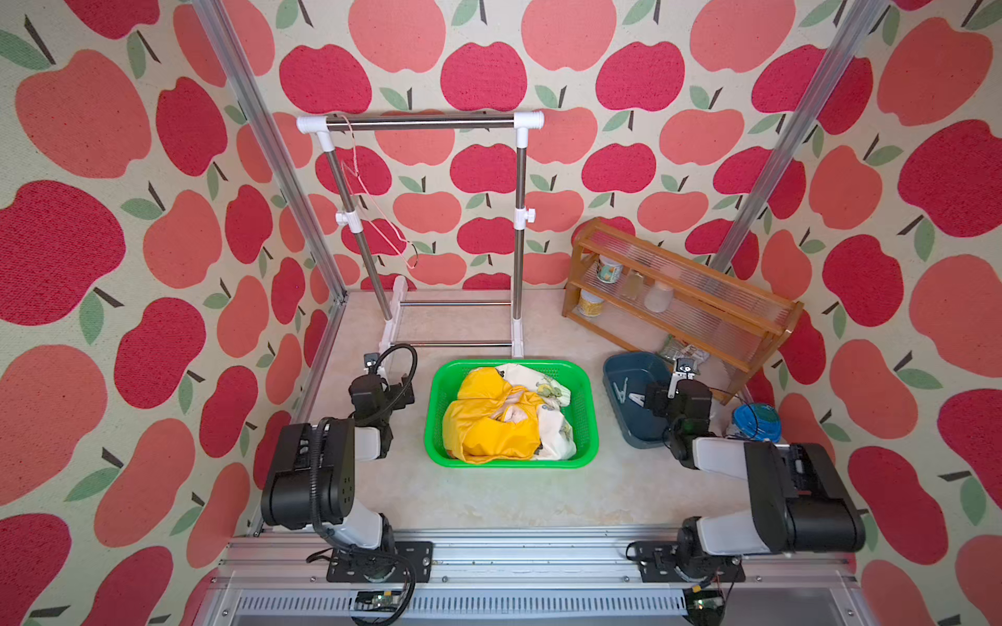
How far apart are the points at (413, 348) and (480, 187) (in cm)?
48.6
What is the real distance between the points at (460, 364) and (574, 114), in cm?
64.4
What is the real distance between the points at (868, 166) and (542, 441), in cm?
80.9
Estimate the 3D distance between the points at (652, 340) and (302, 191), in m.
1.034
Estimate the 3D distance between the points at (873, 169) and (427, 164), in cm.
91.5
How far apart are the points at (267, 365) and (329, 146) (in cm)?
51.8
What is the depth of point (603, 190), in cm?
102.7
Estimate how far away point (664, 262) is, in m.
0.898
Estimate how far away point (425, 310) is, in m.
1.196
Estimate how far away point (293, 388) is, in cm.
101.8
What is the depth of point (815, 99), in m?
0.807
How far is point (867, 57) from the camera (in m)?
0.719
